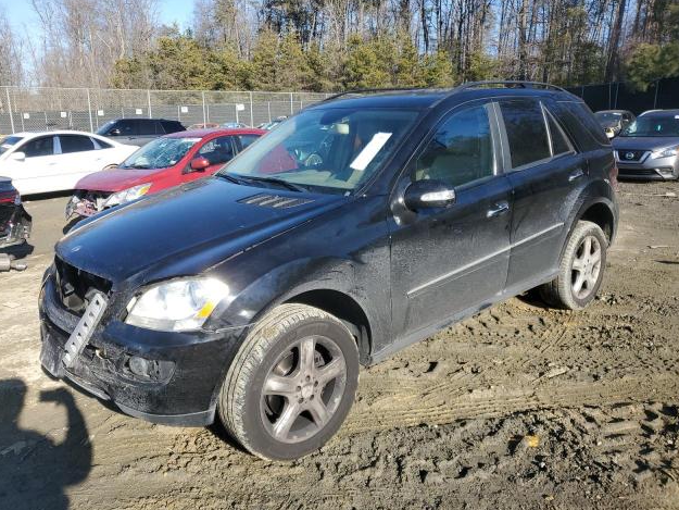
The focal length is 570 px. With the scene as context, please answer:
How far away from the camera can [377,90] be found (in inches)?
178

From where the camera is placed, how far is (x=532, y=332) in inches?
178

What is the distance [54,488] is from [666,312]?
4.68m

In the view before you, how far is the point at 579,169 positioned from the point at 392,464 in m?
2.87

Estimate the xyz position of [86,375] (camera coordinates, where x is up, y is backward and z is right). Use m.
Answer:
(-0.58, -2.77, -1.22)

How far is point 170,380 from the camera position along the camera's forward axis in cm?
255

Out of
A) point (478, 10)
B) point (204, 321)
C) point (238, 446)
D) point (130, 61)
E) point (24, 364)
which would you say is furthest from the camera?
point (478, 10)

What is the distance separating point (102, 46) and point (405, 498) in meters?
59.8

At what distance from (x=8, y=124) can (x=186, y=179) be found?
70.3 ft

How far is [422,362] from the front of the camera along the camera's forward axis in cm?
406

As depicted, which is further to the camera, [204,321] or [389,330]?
[389,330]

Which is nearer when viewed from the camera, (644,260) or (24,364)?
(24,364)

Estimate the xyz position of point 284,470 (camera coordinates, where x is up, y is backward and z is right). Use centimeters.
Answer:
(-108, -290, -28)

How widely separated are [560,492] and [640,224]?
6.88 m

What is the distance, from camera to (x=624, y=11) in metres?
48.3

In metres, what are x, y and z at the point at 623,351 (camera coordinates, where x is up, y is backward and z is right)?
(-0.70, -4.16, 2.05)

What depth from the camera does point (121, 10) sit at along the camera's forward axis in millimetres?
54863

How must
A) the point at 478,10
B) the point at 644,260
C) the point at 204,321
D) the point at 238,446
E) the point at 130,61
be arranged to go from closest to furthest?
the point at 204,321
the point at 238,446
the point at 644,260
the point at 130,61
the point at 478,10

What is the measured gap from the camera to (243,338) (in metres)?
2.63

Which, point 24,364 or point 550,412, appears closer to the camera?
point 550,412

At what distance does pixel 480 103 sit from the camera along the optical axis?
12.8 ft

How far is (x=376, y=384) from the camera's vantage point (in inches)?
148

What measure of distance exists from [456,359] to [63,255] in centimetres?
263
